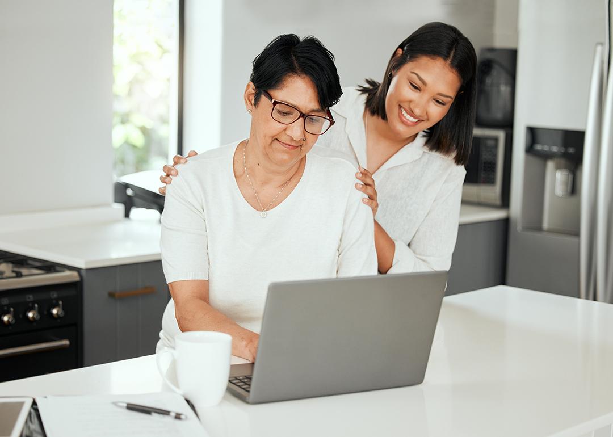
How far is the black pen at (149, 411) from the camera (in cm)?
121.4
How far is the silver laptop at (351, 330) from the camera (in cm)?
134.5
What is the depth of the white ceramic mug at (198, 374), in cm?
127.7
